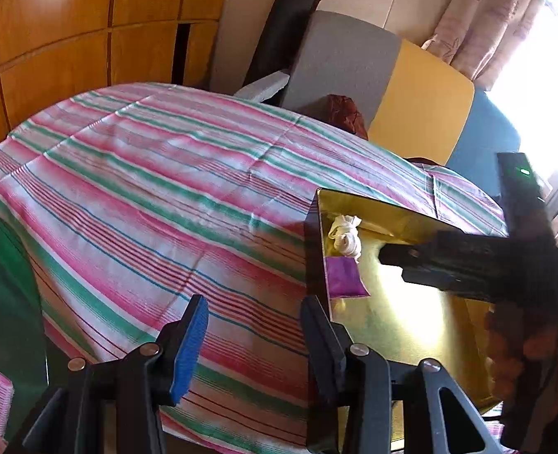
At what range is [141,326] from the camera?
0.181 m

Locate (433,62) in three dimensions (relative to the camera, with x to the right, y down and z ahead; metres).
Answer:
(0.651, -0.663, 0.732)

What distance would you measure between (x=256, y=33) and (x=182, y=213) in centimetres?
124.5

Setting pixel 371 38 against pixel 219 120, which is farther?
pixel 371 38

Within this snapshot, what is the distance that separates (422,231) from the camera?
1.139ft

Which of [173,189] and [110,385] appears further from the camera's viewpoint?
[173,189]

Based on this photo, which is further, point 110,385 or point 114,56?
point 114,56

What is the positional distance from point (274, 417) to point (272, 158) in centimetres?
35.8

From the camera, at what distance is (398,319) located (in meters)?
0.262

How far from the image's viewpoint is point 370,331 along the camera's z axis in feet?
0.800

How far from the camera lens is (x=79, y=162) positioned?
28.8 cm

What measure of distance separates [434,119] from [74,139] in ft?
3.831

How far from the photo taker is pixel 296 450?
14.9 centimetres

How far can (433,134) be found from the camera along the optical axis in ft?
2.850

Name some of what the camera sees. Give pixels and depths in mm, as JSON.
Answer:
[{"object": "purple packet", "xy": [344, 277], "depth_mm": 234}, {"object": "gold box", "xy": [404, 317], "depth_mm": 267}, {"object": "striped tablecloth", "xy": [160, 201], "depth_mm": 285}]

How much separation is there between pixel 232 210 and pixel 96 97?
0.500m

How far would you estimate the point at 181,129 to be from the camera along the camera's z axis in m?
0.405

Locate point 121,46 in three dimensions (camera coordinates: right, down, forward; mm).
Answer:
(-494, -604, 556)
